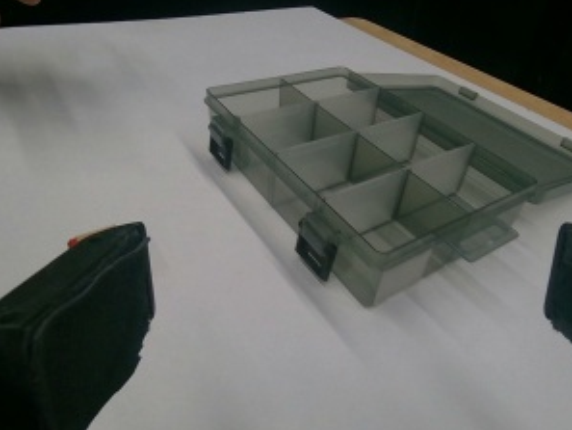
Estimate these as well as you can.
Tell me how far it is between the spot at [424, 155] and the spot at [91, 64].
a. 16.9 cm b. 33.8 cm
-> b
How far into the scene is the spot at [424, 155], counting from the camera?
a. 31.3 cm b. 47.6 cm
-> a
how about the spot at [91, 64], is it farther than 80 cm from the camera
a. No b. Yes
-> a
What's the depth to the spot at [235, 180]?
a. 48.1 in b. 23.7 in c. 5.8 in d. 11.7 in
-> d
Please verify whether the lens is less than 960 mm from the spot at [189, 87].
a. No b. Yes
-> b
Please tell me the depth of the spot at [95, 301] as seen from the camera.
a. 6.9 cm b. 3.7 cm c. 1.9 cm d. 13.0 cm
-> a
